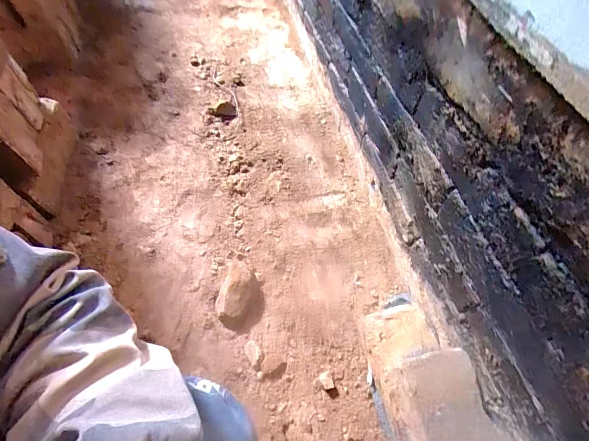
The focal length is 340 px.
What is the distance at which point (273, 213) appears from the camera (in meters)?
0.727

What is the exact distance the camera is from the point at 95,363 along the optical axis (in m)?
0.247

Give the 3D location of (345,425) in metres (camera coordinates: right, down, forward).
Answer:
(0.081, 0.326, 0.534)

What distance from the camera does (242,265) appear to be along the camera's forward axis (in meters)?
0.641

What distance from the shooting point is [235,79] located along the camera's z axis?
86.7 cm

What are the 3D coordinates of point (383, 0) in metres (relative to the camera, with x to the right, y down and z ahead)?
(0.136, -0.336, 0.514)

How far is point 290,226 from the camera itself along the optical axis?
27.75 inches

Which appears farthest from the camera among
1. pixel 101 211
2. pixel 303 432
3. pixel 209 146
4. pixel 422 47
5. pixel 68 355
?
pixel 209 146

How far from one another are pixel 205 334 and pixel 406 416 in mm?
358

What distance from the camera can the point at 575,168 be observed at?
0.901 ft

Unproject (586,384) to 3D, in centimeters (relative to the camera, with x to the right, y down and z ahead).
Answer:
(26.8, 15.0, 30.9)

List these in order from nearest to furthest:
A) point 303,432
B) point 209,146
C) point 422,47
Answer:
point 422,47, point 303,432, point 209,146

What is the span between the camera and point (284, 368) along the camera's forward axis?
0.586m

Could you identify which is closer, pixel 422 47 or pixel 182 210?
pixel 422 47

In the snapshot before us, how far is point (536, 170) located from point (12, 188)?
761 mm

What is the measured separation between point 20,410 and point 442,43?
0.526 meters

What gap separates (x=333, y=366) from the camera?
1.893 ft

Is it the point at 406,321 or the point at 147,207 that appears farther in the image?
the point at 147,207

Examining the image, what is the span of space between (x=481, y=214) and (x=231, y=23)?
0.807 metres

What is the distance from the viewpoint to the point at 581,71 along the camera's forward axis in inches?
9.75

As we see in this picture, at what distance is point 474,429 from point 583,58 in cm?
42.8

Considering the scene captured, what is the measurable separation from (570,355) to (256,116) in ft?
2.365
